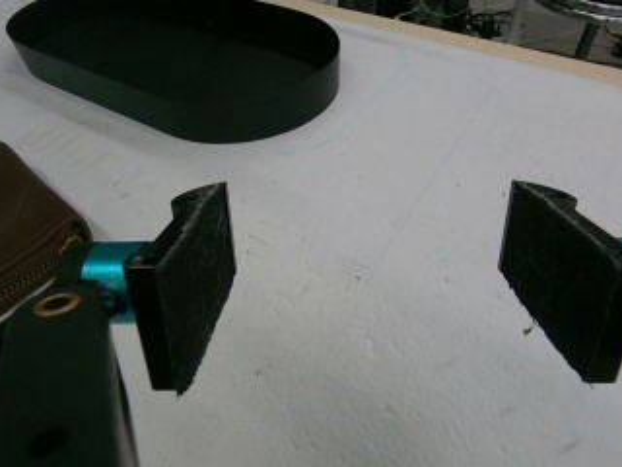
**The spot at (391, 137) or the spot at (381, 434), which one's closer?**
The spot at (381, 434)

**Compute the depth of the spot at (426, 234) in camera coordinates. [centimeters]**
21.7 cm

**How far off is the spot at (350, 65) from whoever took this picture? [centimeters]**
34.6 cm

